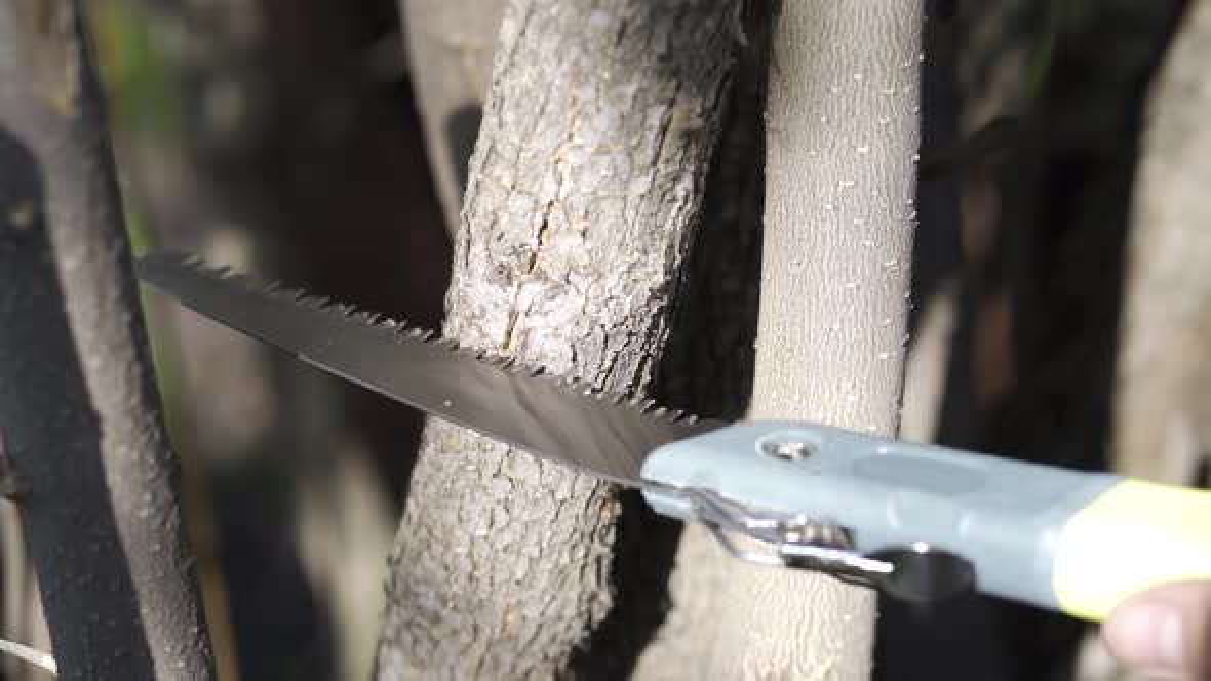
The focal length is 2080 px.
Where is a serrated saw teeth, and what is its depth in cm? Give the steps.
Location: (434, 376)
Endpoints: (138, 265), (705, 429)
Apparent span = √((705 - 138)² + (429 - 265)²) = 590 px
True span ≈ 16.0 cm
Distance = focal length · true span / apparent span = 2080 · 16.0 / 590 = 56.4 cm
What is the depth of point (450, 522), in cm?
59.8
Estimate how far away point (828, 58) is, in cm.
54.1
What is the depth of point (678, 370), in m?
0.632
